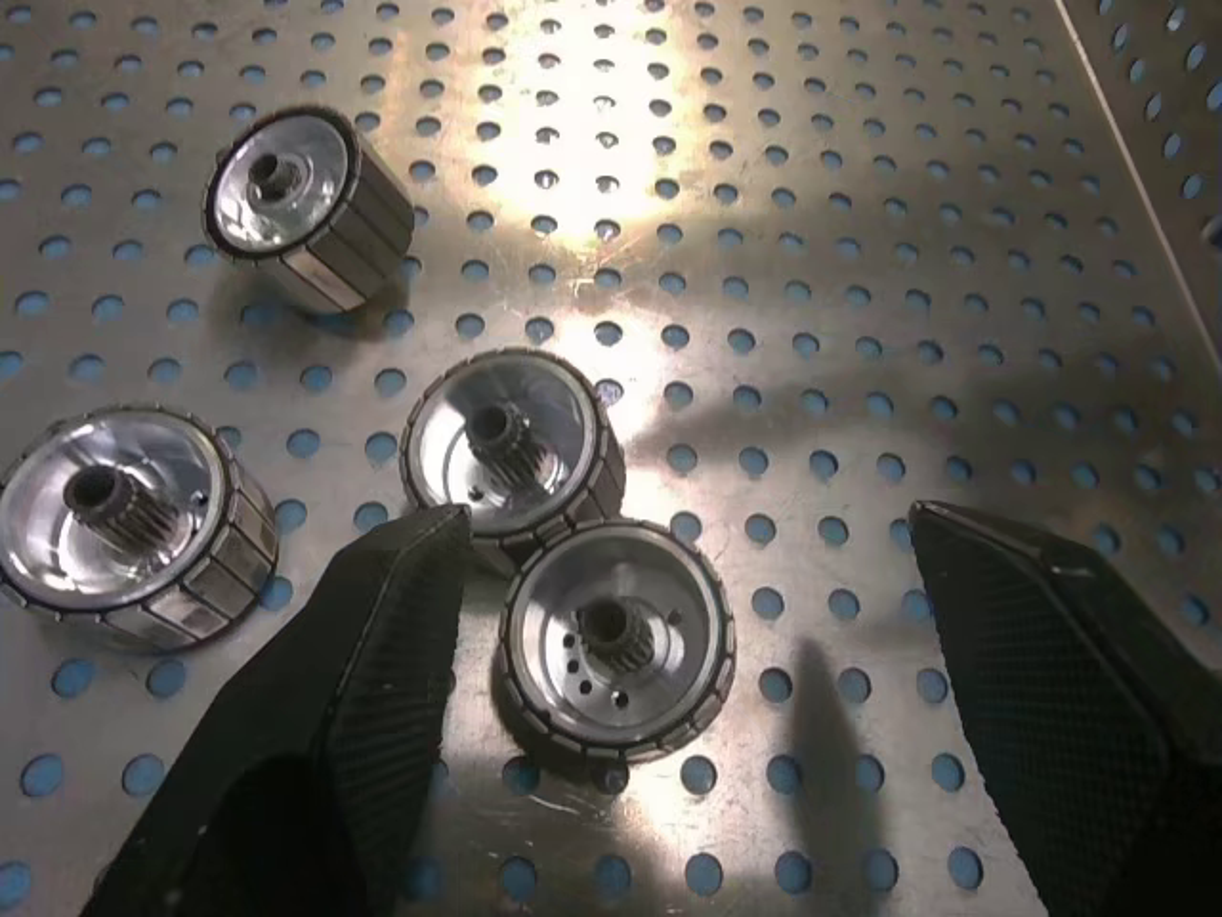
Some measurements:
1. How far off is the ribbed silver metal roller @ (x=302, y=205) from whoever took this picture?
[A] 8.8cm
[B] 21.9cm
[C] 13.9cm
C
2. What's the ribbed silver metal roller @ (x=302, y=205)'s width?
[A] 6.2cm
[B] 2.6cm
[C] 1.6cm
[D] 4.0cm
D
